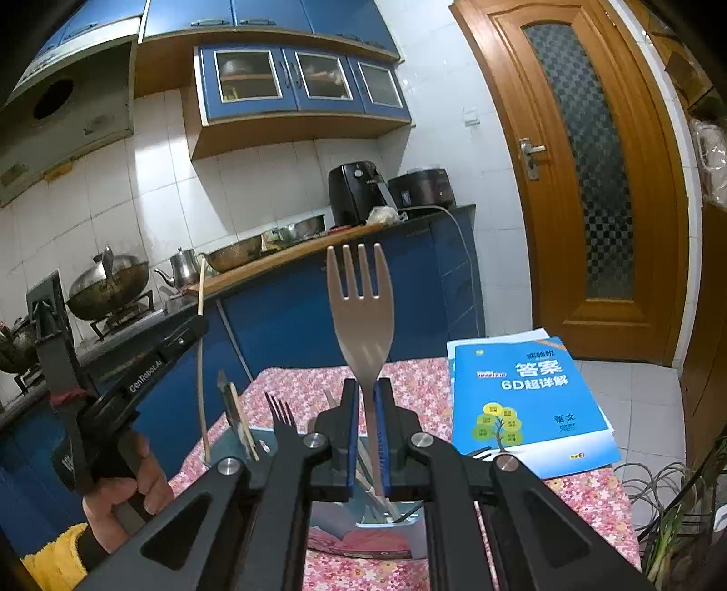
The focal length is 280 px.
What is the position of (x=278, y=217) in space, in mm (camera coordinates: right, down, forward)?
(-390, -445, 1168)

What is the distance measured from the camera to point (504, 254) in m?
1.276

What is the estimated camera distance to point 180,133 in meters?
0.792

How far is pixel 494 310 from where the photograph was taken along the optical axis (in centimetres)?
144.2

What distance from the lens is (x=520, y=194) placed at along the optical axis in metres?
1.048

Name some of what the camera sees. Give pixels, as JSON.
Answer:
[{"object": "yellow sleeve cuff", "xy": [59, 555]}, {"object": "metal fork", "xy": [361, 308]}]

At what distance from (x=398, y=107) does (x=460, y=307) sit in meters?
1.114

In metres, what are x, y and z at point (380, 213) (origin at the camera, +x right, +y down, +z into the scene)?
(0.053, -0.346, 0.894)

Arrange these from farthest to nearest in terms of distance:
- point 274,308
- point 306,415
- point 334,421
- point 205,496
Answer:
point 274,308 > point 306,415 > point 334,421 > point 205,496

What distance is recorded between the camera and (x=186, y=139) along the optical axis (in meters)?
0.816

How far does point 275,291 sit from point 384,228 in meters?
0.406

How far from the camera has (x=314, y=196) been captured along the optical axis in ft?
4.183

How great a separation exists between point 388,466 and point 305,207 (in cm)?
133.9

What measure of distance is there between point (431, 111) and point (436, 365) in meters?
1.392

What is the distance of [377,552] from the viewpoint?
0.171m

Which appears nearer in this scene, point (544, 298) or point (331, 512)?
point (331, 512)

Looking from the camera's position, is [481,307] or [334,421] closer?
[334,421]

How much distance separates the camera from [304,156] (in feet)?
3.942
